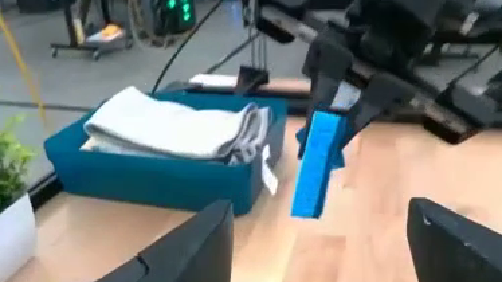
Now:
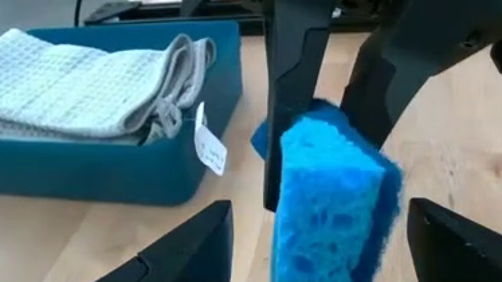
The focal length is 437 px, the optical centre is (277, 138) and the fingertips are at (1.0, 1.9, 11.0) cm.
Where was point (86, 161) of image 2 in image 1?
[181, 176]
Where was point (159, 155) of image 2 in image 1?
[236, 174]
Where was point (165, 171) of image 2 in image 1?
[237, 187]
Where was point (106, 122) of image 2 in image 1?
[205, 150]
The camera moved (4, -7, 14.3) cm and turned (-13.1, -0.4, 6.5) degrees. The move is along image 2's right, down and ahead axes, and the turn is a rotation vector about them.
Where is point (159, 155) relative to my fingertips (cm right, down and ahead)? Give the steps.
Same point in image 1: (236, 174)
Lens distortion: small
With the camera's turn undone = (236, 174) rotated by (13.1, 0.4, -6.5) degrees = (237, 78)
Parallax in x = 237 − 159 = 78 px
Pixels from centre = 237 − 277 = -40 px
Depth = (focal length × move right − pixels from centre × move ahead) / parallax = (437 × 4 − (-40) × 14.3) / 78 = (1748 − (-572)) / 78 = 2320 / 78 = 29.7 cm
Right of the camera = (x − centre x) × depth / focal length = (159 − 277) × 29.7 / 437 = -8.0 cm
Down from the camera = (y − centre y) × depth / focal length = (155 − 138) × 29.7 / 437 = 1.2 cm
Offset = (right, down, depth) − fingertips = (-8.0, 1.2, 29.7) − (1.0, 1.9, 11.0) = (-9.0, -0.7, 18.7) cm
Is that point where the fingertips would close? no
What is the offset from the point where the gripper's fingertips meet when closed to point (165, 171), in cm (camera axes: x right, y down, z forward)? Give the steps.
Same point in image 1: (237, 187)
Lens distortion: small
With the camera's turn undone = (237, 187) rotated by (13.1, 0.4, -6.5) degrees = (240, 91)
Parallax in y = 91 − 171 = -80 px
Pixels from centre = 91 − 138 = -47 px
Depth = (focal length × move down − pixels from centre × move ahead) / parallax = (437 × (-7) − (-47) × 14.3) / (-80) = (-3059 − (-672.1)) / (-80) = -2386.9 / (-80) = 29.8 cm
Right of the camera = (x − centre x) × depth / focal length = (165 − 277) × 29.8 / 437 = -7.6 cm
Down from the camera = (y − centre y) × depth / focal length = (171 − 138) × 29.8 / 437 = 2.3 cm
Offset = (right, down, depth) − fingertips = (-7.6, 2.3, 29.8) − (1.0, 1.9, 11.0) = (-8.6, 0.4, 18.8) cm
Is that point where the fingertips would close? no
